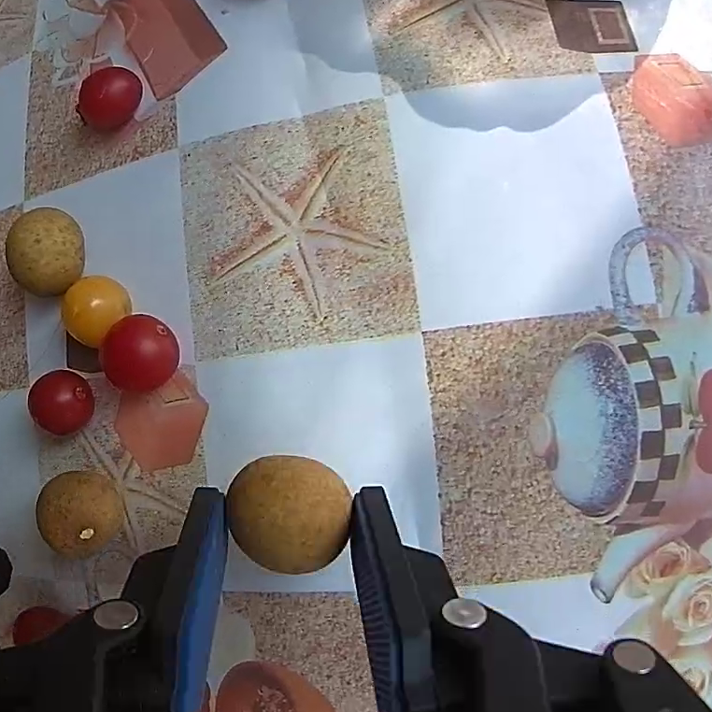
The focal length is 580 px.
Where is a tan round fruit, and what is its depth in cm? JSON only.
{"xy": [287, 506], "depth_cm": 10.8}
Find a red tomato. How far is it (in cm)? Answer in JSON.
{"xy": [64, 401], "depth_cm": 15.6}
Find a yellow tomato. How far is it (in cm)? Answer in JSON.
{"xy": [94, 304], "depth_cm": 15.3}
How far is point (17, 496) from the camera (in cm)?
18.0
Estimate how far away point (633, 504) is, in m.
0.12
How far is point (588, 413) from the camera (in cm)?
12.8
